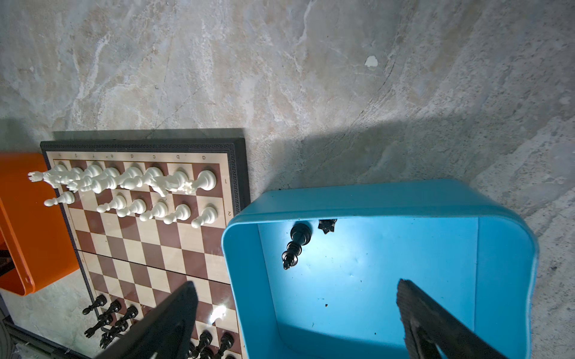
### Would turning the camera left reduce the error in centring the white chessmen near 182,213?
yes

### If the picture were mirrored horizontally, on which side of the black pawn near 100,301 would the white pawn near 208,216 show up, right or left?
left

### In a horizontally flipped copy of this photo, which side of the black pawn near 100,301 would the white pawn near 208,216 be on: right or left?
left

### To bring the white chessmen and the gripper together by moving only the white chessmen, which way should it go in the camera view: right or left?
right

